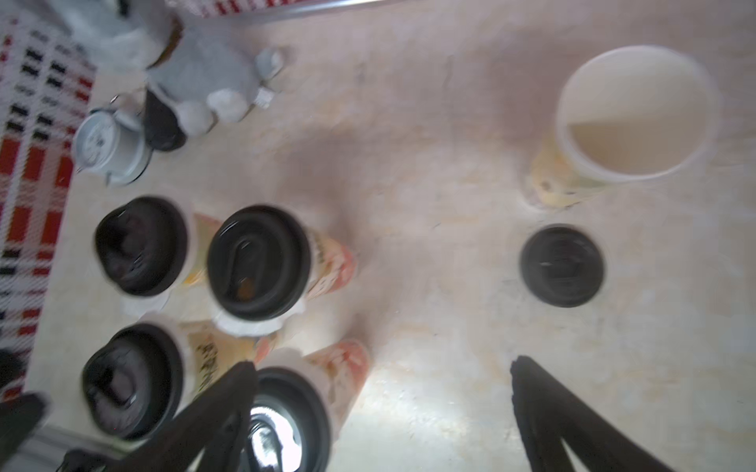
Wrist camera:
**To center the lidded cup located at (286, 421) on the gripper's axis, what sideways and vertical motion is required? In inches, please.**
left: 2.6 in / down: 4.1 in

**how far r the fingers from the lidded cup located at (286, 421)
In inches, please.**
5.3 in

